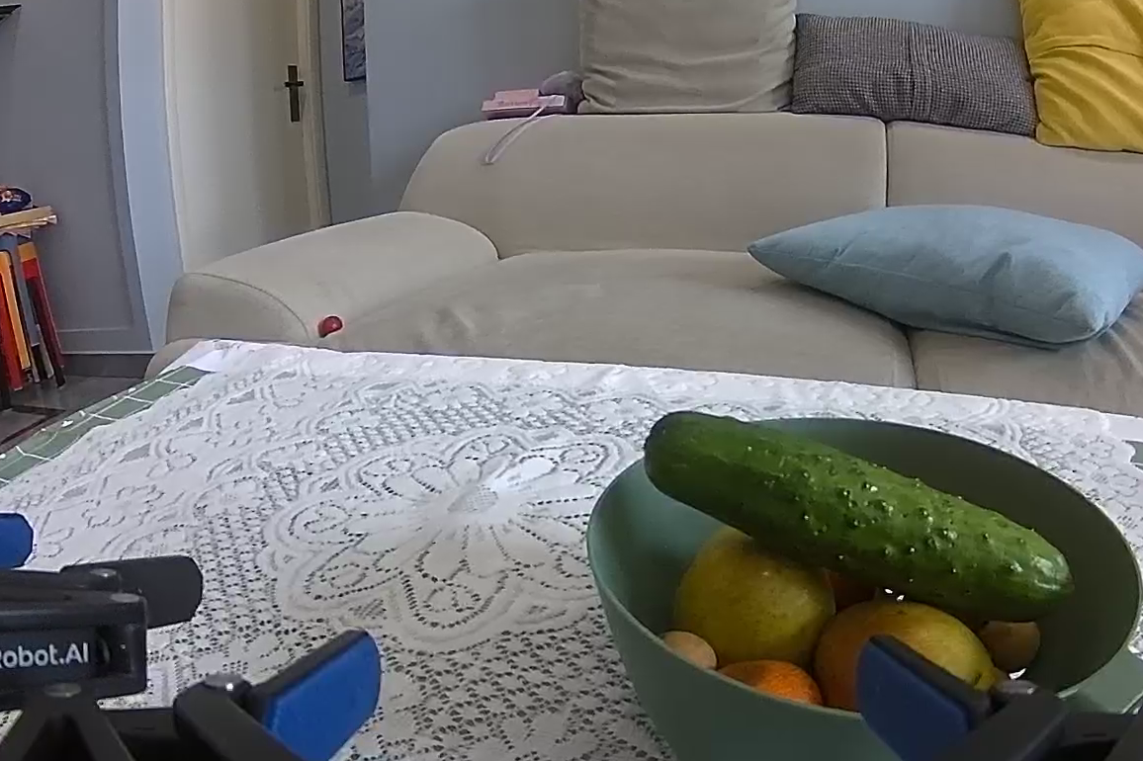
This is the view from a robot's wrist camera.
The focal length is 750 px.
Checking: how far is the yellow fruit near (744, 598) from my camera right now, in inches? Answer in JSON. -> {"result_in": 10.0}
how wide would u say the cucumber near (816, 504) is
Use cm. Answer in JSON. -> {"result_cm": 3.8}
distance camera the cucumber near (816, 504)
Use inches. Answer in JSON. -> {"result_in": 9.1}
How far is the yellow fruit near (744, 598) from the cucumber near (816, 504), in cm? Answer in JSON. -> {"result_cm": 4.5}
